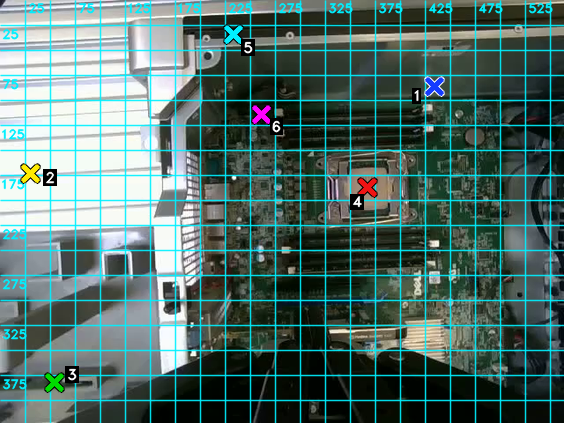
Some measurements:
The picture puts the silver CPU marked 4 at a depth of 35.1 centimeters.
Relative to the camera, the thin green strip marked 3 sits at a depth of 36.3 centimeters.
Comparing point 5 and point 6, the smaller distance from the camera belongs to point 5.
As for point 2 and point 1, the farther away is point 2.
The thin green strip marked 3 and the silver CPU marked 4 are 38.7 centimeters apart.
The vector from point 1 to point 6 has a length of 16.9 centimeters.
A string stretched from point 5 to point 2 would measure 30.9 centimeters.
